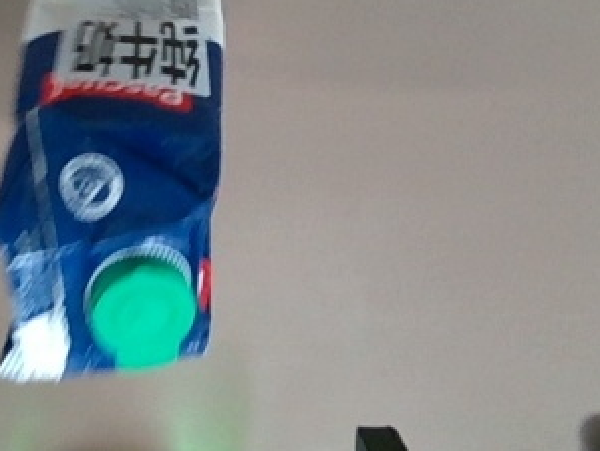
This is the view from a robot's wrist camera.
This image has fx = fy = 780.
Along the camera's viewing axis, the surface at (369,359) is 60 cm out.
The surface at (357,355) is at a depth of 59 cm.
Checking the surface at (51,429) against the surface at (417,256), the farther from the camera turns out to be the surface at (51,429).
